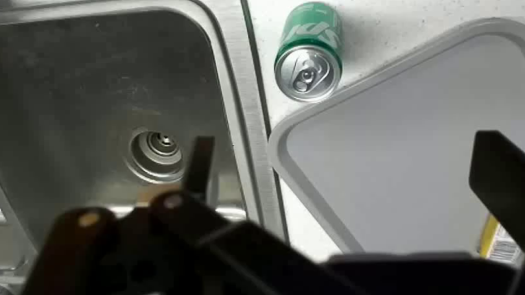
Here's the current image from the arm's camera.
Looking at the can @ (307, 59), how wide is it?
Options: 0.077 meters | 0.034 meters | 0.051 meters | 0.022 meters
0.051 meters
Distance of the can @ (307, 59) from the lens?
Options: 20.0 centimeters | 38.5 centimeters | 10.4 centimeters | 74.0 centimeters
38.5 centimeters
